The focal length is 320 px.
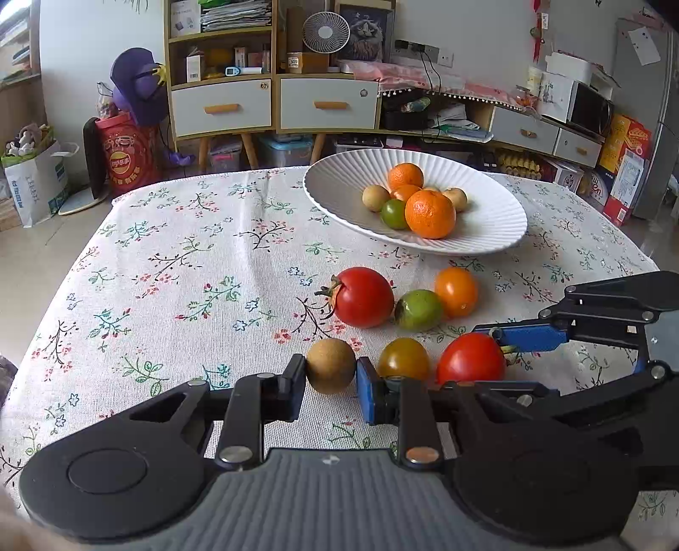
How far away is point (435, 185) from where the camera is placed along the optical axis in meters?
0.324

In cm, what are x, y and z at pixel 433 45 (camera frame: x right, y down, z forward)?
(48.0, -113.7, 107.8)

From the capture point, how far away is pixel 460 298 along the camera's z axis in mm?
197

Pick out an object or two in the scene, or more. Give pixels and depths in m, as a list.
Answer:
- white plate (340, 187): 0.295 m
- longan (331, 365): 0.149 m
- cloth (127, 322): 0.191 m

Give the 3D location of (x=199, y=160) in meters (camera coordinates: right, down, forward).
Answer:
(-0.506, -0.504, 1.081)

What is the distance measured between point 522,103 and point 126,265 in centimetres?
167.5

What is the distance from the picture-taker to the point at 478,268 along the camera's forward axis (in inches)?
9.80

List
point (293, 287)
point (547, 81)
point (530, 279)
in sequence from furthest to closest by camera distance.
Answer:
1. point (547, 81)
2. point (530, 279)
3. point (293, 287)

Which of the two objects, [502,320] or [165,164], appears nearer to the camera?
[502,320]

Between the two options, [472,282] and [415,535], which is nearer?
[415,535]

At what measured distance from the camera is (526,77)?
1156mm

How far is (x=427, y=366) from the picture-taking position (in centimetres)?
15.8

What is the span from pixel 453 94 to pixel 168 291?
1284mm

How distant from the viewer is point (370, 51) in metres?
1.067

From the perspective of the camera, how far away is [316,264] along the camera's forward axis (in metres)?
0.244

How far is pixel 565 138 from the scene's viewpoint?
117.3 cm

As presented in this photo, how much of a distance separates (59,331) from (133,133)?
1.126 m

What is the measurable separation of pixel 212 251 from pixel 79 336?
133 millimetres
